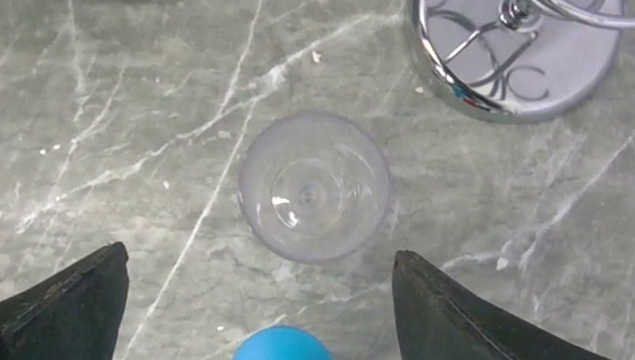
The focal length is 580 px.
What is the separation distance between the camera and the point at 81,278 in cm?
11.5

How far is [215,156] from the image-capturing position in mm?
412

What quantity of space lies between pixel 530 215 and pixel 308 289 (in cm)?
16.4

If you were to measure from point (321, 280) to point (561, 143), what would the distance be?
19.4 cm

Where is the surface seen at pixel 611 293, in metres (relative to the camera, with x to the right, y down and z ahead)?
(0.204, 0.079, 0.417)

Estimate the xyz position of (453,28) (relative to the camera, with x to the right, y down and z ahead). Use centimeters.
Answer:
(9.4, -10.6, 41.7)

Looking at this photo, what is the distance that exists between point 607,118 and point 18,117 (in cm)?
42.1

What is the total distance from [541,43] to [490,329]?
0.370 metres

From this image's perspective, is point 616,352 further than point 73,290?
Yes

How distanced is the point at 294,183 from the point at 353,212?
4.7cm

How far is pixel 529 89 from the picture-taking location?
0.414 meters

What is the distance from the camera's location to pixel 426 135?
1.370 ft

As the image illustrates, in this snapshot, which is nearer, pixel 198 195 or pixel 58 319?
pixel 58 319

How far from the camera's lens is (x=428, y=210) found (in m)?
0.415

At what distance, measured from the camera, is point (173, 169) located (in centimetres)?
41.0

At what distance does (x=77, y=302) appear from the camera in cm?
11.2

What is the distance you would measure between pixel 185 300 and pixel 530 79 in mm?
286

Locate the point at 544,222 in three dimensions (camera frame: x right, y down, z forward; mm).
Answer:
(158, 30, 417)

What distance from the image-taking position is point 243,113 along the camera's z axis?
0.414m

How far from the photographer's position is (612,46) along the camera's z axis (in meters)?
0.421

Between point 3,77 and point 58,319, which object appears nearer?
point 58,319
